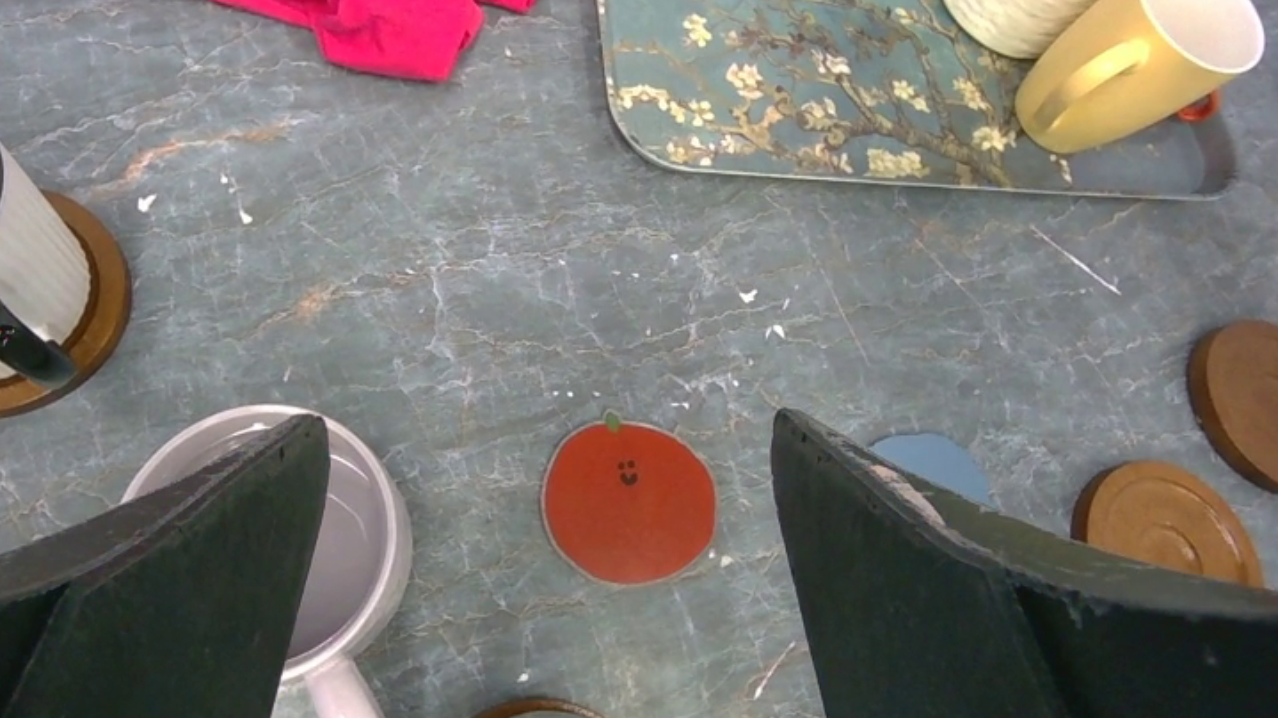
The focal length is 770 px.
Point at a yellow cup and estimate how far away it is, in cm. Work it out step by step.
Location: (1168, 34)
Endpoints: (1098, 0), (1167, 114)
Size in the image = √((1167 − 1098)² + (114 − 0)²) = 133 px
Physical size ≈ 7.8 cm
Distance from the camera = focal length × physical size / size in the image = 770 × 7.8 / 133 = 45.2 cm
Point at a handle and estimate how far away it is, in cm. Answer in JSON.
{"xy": [1127, 55], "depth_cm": 40.5}
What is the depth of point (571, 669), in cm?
34.2
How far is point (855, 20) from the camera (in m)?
0.50
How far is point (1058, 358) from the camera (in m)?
0.45
